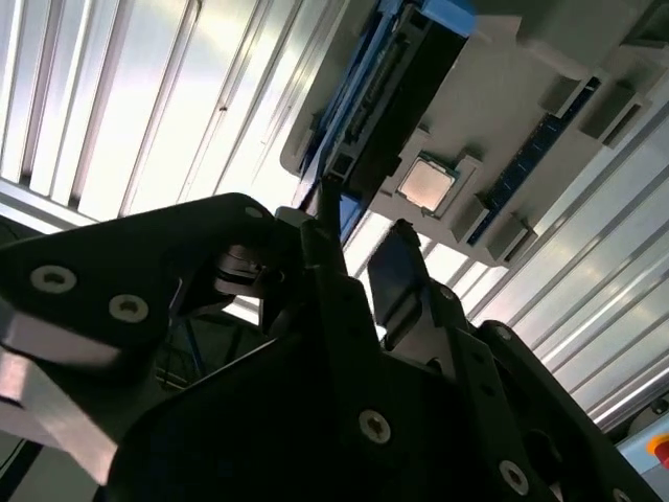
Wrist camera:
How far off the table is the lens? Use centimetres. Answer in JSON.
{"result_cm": 30.9}
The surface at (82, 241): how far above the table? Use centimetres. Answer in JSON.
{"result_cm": 24.2}
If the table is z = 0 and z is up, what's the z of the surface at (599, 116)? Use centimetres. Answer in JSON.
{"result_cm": 1.7}
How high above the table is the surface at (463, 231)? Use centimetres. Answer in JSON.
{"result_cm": 2.6}
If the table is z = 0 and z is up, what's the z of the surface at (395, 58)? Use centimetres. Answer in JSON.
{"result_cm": 15.5}
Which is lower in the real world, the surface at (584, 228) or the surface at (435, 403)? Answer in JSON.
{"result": "surface at (584, 228)"}
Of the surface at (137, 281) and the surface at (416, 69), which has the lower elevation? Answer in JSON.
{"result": "surface at (416, 69)"}
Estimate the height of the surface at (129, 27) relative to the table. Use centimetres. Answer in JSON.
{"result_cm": 0.0}
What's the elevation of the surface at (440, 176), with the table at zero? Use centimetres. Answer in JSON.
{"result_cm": 1.9}
